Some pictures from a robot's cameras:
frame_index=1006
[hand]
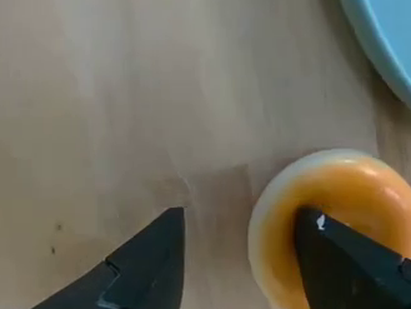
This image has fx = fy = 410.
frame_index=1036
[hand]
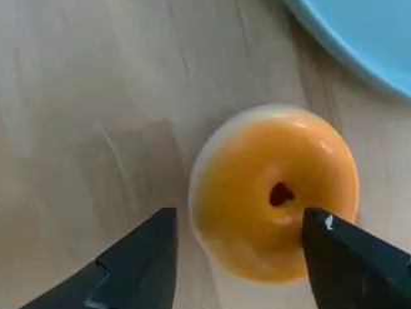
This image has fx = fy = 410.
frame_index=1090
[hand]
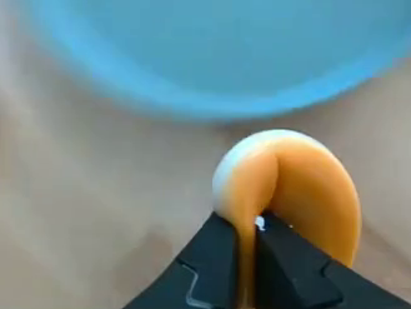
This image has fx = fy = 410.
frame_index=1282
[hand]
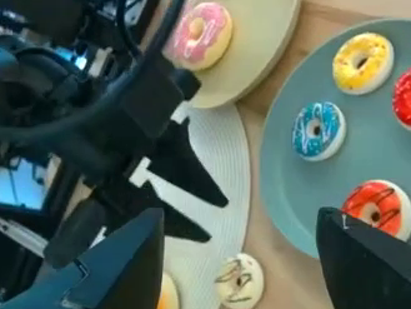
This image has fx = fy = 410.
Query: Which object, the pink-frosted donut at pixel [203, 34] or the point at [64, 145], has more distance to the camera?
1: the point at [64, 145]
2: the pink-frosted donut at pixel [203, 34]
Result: 2
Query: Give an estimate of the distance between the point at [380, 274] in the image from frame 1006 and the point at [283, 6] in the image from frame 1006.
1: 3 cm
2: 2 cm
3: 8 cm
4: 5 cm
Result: 3
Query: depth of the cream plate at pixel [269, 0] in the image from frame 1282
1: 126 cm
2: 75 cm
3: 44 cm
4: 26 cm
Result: 3
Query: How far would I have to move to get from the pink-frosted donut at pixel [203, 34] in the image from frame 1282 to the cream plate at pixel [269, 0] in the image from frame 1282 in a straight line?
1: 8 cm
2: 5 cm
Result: 1
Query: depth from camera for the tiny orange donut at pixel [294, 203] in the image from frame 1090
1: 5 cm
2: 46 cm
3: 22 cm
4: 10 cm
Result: 4
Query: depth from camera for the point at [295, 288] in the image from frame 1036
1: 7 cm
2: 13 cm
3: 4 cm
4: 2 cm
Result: 2
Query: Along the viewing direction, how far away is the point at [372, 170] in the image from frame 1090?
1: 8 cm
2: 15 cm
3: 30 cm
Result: 2
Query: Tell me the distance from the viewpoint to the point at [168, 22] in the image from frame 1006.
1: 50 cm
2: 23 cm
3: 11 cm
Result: 3
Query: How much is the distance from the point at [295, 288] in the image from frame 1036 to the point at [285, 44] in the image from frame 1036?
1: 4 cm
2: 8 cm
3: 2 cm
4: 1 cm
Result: 2
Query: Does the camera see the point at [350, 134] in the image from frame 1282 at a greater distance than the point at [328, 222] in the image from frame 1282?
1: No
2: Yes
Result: 2
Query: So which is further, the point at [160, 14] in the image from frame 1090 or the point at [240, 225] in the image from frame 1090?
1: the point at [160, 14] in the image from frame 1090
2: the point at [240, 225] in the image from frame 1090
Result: 1
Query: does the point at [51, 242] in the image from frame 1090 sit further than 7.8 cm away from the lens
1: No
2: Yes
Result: 2
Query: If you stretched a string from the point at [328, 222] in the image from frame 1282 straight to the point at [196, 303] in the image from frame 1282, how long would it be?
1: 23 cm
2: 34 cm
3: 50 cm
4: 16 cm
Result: 2
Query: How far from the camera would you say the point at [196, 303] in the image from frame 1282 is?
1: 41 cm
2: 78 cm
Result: 1
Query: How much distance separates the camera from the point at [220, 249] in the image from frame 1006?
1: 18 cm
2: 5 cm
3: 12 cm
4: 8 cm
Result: 3
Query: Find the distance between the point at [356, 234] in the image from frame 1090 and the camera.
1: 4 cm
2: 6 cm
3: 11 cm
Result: 3
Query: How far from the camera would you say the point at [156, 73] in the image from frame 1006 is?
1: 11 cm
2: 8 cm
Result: 1
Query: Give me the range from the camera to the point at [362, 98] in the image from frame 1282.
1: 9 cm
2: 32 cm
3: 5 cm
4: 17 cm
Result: 2
